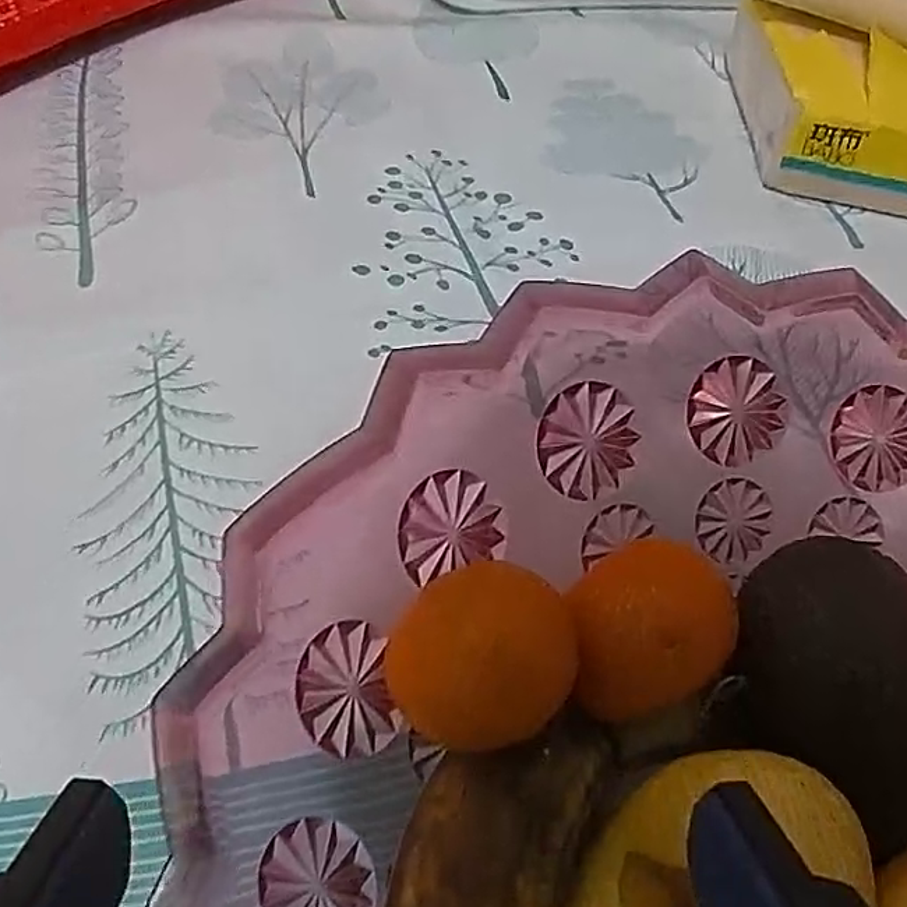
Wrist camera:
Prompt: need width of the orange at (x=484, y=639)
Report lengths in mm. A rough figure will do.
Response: The true width of the orange at (x=484, y=639) is 38 mm.

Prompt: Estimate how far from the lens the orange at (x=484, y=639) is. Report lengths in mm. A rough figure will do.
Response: In this image, the depth of the orange at (x=484, y=639) is roughly 163 mm.

